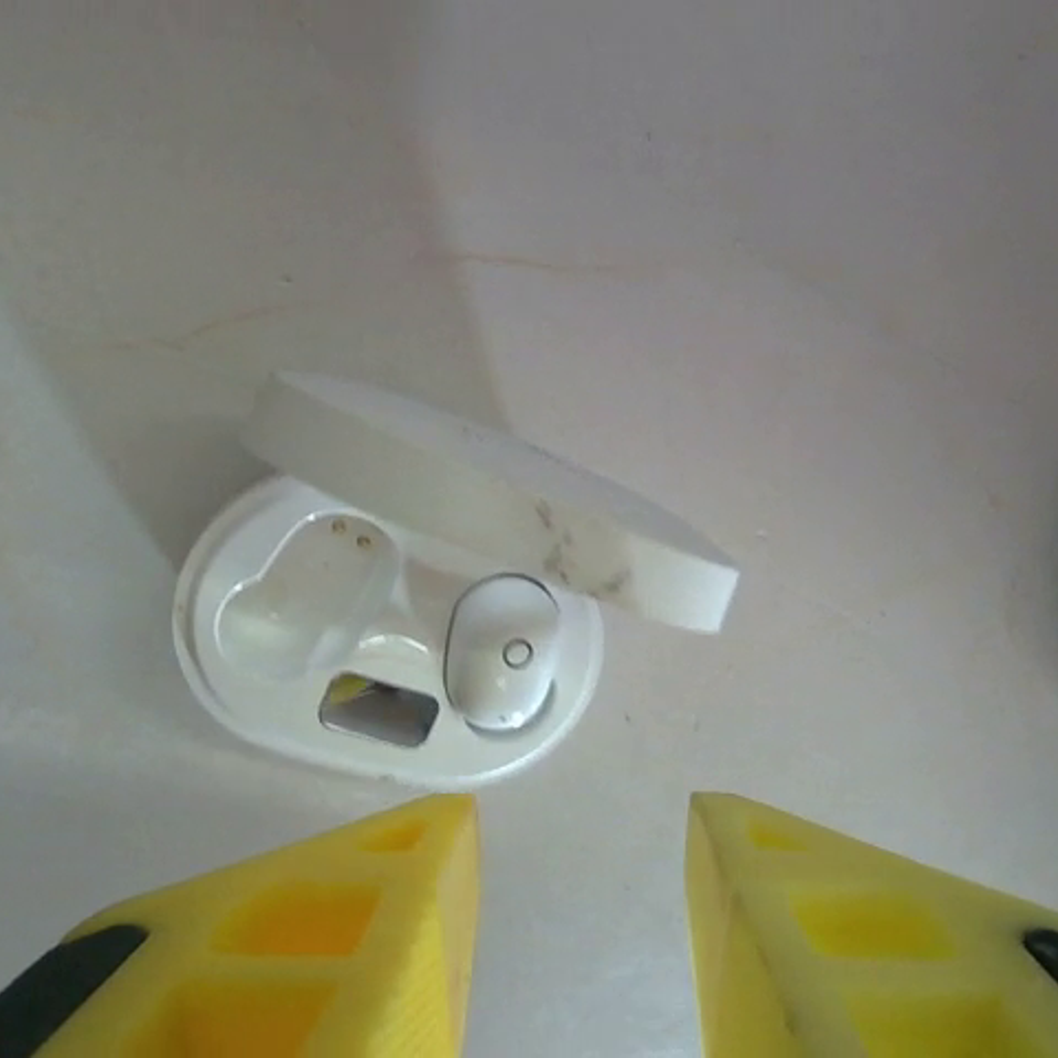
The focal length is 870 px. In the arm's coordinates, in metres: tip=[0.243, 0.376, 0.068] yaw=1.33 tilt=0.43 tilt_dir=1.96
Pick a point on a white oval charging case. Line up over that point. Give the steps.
White oval charging case: at (320, 589)
Where the gripper would land: (512, 726)
Error right in the picture: about -0.025 m
Error up in the picture: about 0.021 m
Picture right, in the arm's axes = (cos(yaw), sin(yaw)) = (cos(1.33), sin(1.33)) = (0.238, 0.971)
Picture up, in the arm's axes = (-sin(yaw), cos(yaw)) = (-0.971, 0.238)
Move = error right * picture right + error up * picture up = -0.025 * (0.238, 0.971) + 0.021 * (-0.971, 0.238) = (-0.026, -0.019) m
Target = tip + move = (0.243, 0.376) + (-0.026, -0.019) = (0.217, 0.357) m
Length of the move = sqrt((-0.026)^2 + (-0.019)^2) = 0.032 m
Lined up to begin with (within 0.02 m)? 0.032 >= 0.02, so no
